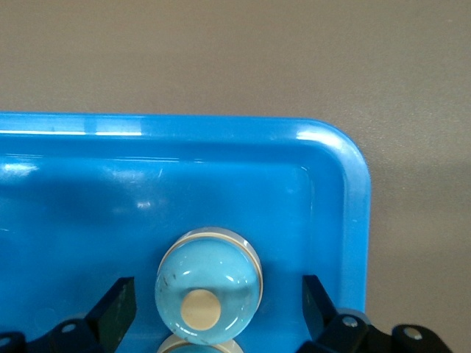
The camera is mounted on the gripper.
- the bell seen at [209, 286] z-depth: 142 mm
